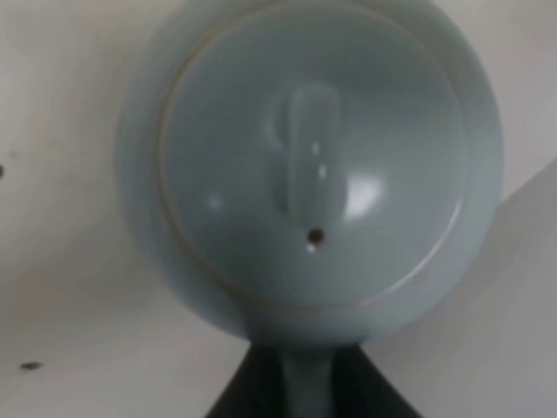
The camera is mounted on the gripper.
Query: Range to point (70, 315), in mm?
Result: Looks like 248 millimetres.
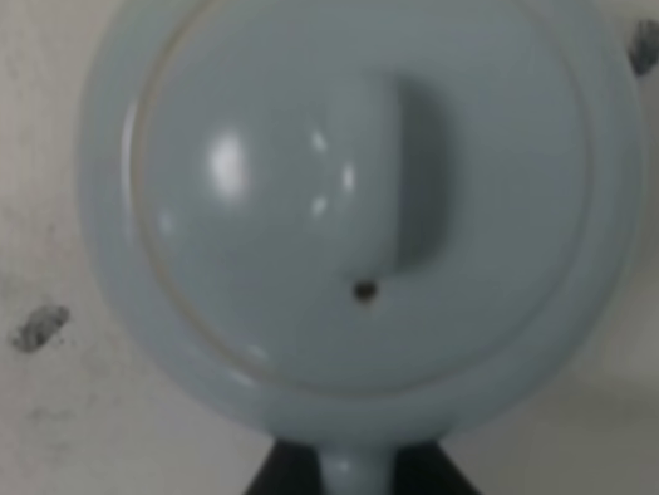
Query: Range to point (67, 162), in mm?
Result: Looks like 149 millimetres.
